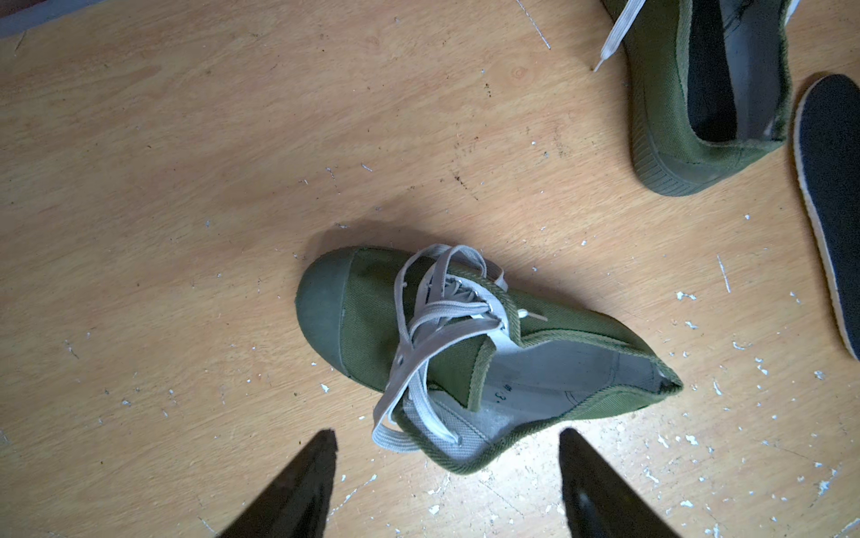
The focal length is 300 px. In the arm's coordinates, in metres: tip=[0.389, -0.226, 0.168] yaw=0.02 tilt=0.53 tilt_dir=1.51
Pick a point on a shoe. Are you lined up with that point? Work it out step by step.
Shoe: at (389, 301)
Spot straight below the gripper: (429, 347)
Error right in the image ≈ -0.027 m
Error up in the image ≈ 0.038 m
Image right, in the arm's axes = (cos(yaw), sin(yaw)) = (cos(0.02), sin(0.02)) = (1.000, 0.020)
Image up, in the arm's axes = (-sin(yaw), cos(yaw)) = (-0.020, 1.000)
Move = error right × image right + error up × image up = -0.027 × (1.000, 0.020) + 0.038 × (-0.020, 1.000) = (-0.028, 0.037) m
New position = tip + move = (0.389, -0.226) + (-0.028, 0.037) = (0.361, -0.189) m
Distance to move = √((-0.028)² + 0.037²) = 0.046 m
Lined up (within 0.02 m)? 0.046 ≥ 0.02, so no
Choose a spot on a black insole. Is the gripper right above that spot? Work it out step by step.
Black insole: at (709, 75)
Spot straight below the gripper: (429, 347)
Error right in the image ≈ 0.216 m
Error up in the image ≈ 0.199 m
Image right, in the arm's axes = (cos(yaw), sin(yaw)) = (cos(0.02), sin(0.02)) = (1.000, 0.020)
Image up, in the arm's axes = (-sin(yaw), cos(yaw)) = (-0.020, 1.000)
Move = error right × image right + error up × image up = 0.216 × (1.000, 0.020) + 0.199 × (-0.020, 1.000) = (0.212, 0.203) m
New position = tip + move = (0.389, -0.226) + (0.212, 0.203) = (0.601, -0.023) m
Distance to move = √(0.212² + 0.203²) = 0.294 m
Lined up (within 0.02 m)? 0.294 ≥ 0.02, so no
